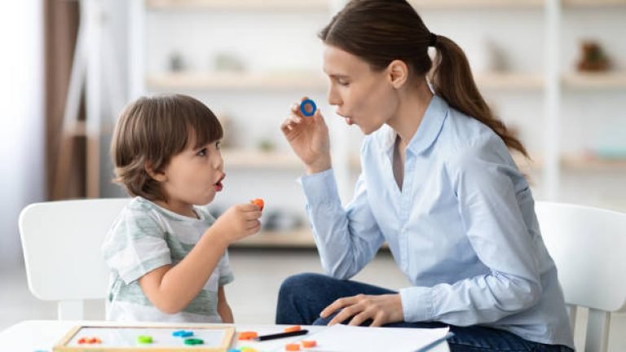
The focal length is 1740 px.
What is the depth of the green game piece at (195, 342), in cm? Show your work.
Edges: (184, 341), (204, 341)
Actual span ≈ 2.9 cm
Span in the image = 204 - 184 = 20 px
Distance from the camera = focal length * actual span / span in the image = 1740 * 2.9 / 20 = 252.3 cm
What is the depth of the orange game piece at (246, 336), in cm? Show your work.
Edges: (238, 335), (258, 335)
Actual span ≈ 3.0 cm
Span in the image = 258 - 238 = 20 px
Distance from the camera = focal length * actual span / span in the image = 1740 * 3.0 / 20 = 261.0 cm
